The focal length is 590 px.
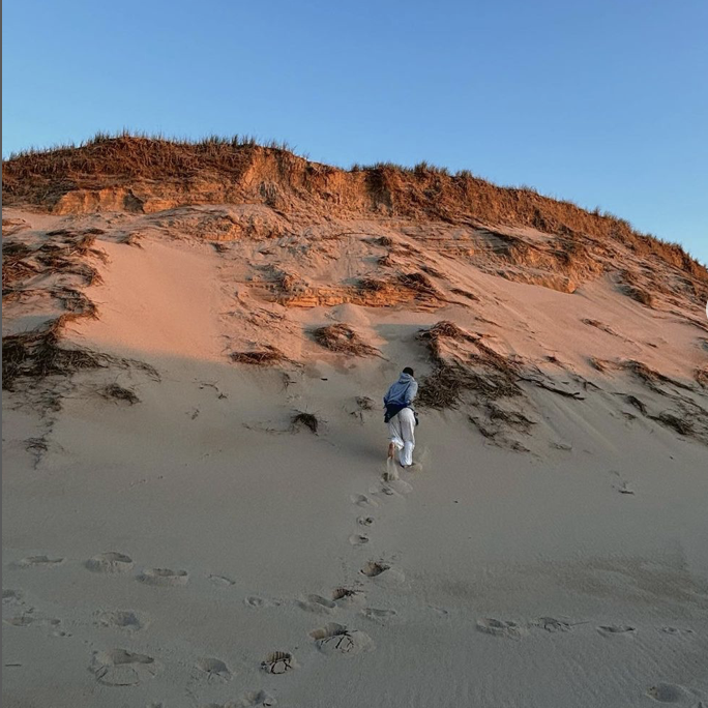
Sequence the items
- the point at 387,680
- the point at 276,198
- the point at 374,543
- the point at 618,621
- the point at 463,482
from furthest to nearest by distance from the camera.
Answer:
the point at 276,198, the point at 463,482, the point at 374,543, the point at 618,621, the point at 387,680

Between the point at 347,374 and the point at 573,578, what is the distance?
3.86 m

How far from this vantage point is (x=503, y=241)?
40.0 feet

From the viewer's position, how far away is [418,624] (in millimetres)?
3090

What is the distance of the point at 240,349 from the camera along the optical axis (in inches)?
284

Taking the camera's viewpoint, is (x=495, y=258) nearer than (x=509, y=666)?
No

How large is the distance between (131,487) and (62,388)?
1.68 m

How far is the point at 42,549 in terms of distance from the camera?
3400 mm

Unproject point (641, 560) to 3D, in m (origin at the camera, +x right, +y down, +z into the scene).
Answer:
(2.02, 1.45, 4.16)

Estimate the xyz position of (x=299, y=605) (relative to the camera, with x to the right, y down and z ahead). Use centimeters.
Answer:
(-29, 135, 318)

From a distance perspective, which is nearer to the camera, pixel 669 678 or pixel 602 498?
pixel 669 678

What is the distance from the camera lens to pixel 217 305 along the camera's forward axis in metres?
8.15

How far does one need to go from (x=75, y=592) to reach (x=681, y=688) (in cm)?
288

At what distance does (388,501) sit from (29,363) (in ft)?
12.3

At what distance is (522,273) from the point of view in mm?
11602

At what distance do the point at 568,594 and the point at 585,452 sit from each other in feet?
9.59

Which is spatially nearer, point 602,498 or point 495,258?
point 602,498

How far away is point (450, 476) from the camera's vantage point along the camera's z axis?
537 centimetres

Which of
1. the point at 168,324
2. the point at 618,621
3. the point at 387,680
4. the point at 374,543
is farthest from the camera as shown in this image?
the point at 168,324

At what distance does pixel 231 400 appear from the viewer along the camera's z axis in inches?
244

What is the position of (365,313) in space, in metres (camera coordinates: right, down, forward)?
(0.18, -0.60, 8.72)

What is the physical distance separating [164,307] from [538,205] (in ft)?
33.0

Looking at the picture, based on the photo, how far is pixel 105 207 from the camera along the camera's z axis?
10.7 meters
